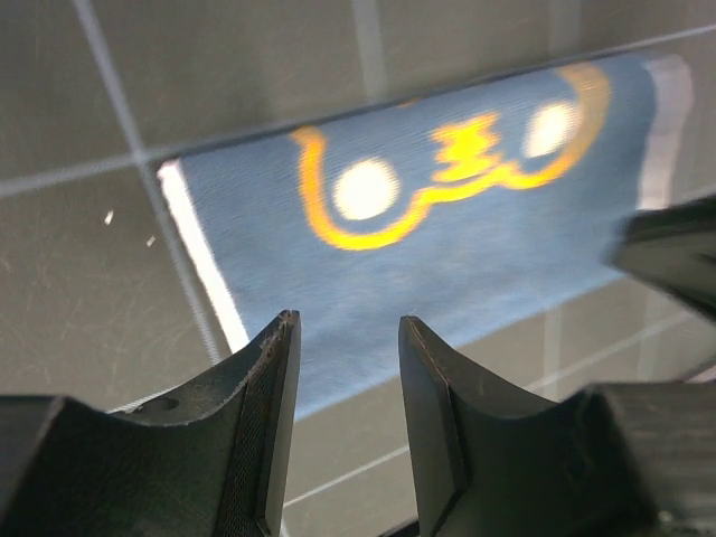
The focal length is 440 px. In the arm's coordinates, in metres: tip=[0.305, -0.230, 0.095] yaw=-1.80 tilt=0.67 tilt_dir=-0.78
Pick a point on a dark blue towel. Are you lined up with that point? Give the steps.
Dark blue towel: at (465, 209)
Going straight down, the gripper lands at: (303, 276)
Error right in the image ~ 0.081 m
Error up in the image ~ 0.026 m
Image right, in the arm's axes = (cos(yaw), sin(yaw)) = (cos(-1.80), sin(-1.80)) = (-0.227, -0.974)
Image up, in the arm's axes = (-sin(yaw), cos(yaw)) = (0.974, -0.227)
Move = error right * image right + error up * image up = 0.081 * (-0.227, -0.974) + 0.026 * (0.974, -0.227) = (0.007, -0.085) m
Goal = tip + move = (0.305, -0.230) + (0.007, -0.085) = (0.312, -0.315) m
Length of the move = sqrt(0.007**2 + (-0.085)**2) = 0.085 m
Lined up (within 0.02 m)? 0.085 >= 0.02, so no
